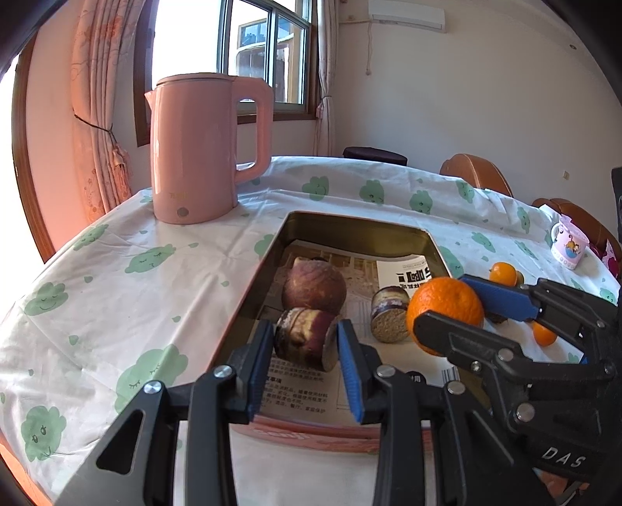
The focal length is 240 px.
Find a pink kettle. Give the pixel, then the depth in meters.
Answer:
[203,147], 0.268 meters

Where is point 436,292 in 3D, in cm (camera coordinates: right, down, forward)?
(6.8, 1.3, 10.8)

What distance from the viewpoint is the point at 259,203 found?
36.5 centimetres

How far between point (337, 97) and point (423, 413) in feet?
8.884

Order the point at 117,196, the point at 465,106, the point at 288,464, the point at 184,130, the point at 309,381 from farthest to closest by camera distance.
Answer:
1. the point at 465,106
2. the point at 117,196
3. the point at 184,130
4. the point at 309,381
5. the point at 288,464

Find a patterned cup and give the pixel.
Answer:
[570, 250]

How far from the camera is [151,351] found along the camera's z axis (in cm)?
14.5

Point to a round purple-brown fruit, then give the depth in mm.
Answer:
(313,287), 151 mm

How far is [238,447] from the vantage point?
0.101 metres

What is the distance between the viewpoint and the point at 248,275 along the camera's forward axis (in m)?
0.225

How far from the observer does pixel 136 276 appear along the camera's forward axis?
0.210 m

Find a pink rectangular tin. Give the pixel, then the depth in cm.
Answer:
(248, 294), 14.3 cm

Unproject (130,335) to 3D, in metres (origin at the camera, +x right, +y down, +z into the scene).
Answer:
(-0.145, 0.057, 0.153)

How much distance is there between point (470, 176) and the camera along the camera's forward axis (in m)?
1.134

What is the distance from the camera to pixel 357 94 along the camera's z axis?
1.956 m

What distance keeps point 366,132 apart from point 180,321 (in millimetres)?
2567

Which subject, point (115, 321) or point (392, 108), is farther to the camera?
point (392, 108)

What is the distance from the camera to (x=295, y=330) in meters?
0.117

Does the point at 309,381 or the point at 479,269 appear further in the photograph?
the point at 479,269

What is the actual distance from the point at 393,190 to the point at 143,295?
397 mm

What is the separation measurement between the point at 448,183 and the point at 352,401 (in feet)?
1.520
